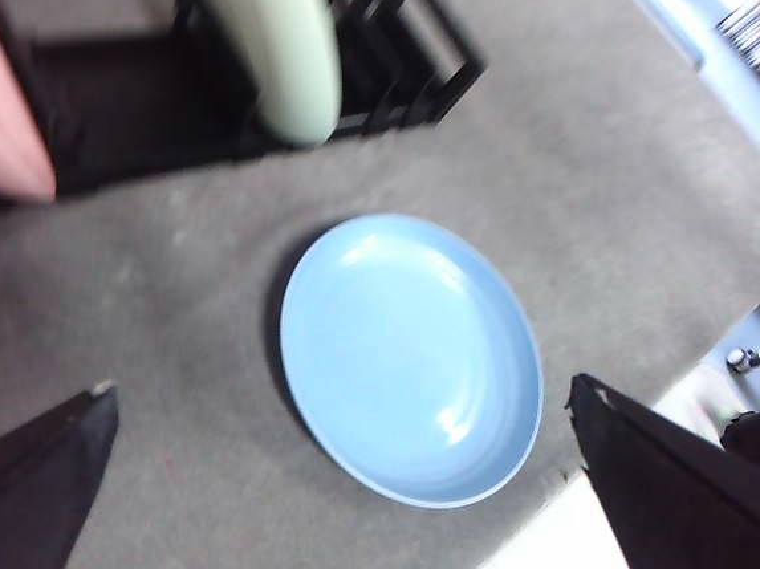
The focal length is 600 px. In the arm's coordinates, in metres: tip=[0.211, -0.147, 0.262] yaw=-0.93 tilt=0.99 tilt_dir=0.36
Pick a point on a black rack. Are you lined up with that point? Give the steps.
Black rack: at (145, 104)
Where the gripper would land, going straight down: (165, 548)
Error right in the image ≈ -0.060 m
Error up in the image ≈ 0.277 m
Image right, in the arm's axes = (cos(yaw), sin(yaw)) = (cos(-0.93), sin(-0.93)) = (0.598, -0.802)
Image up, in the arm's axes = (-sin(yaw), cos(yaw)) = (0.802, 0.598)
Move = error right × image right + error up × image up = -0.060 × (0.598, -0.802) + 0.277 × (0.802, 0.598) = (0.186, 0.214) m
Goal = tip + move = (0.211, -0.147) + (0.186, 0.214) = (0.397, 0.067) m
Length of the move = √(0.186² + 0.214²) = 0.284 m
Lined up (within 0.02 m)? 0.284 ≥ 0.02, so no
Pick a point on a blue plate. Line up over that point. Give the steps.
Blue plate: at (410, 357)
Where the gripper would land, going straight down: (165, 548)
Error right in the image ≈ 0.147 m
Error up in the image ≈ 0.125 m
Image right, in the arm's axes = (cos(yaw), sin(yaw)) = (cos(-0.93), sin(-0.93)) = (0.598, -0.802)
Image up, in the arm's axes = (-sin(yaw), cos(yaw)) = (0.802, 0.598)
Move = error right × image right + error up × image up = 0.147 × (0.598, -0.802) + 0.125 × (0.802, 0.598) = (0.188, -0.043) m
Goal = tip + move = (0.211, -0.147) + (0.188, -0.043) = (0.399, -0.190) m
Length of the move = √(0.188² + (-0.043)²) = 0.193 m
Already lined up (within 0.02 m)? 0.193 ≥ 0.02, so no
